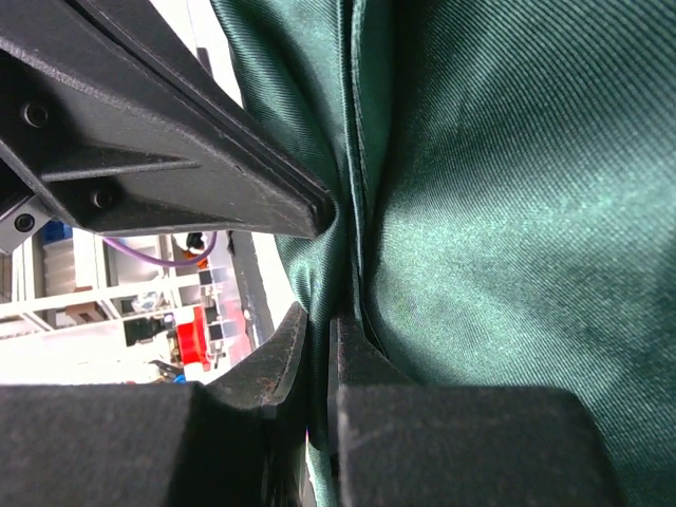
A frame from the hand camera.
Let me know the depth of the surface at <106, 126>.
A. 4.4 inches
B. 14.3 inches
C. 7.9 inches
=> A
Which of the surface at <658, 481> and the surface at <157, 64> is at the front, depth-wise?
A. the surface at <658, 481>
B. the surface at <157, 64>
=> A
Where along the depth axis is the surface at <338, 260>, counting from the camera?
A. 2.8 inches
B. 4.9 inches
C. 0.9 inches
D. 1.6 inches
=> B
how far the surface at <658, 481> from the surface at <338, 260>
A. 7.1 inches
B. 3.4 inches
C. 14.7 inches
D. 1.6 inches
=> B
